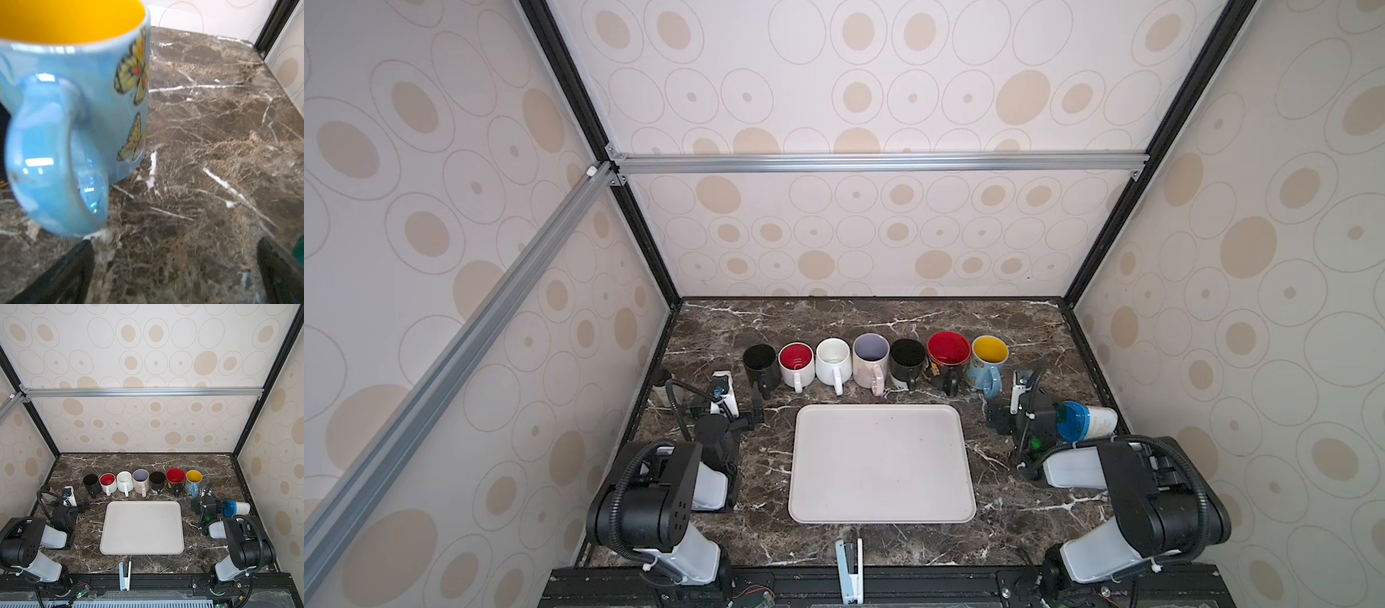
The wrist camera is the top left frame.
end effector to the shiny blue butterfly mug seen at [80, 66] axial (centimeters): 0.8
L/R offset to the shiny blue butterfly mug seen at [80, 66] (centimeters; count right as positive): -3.4
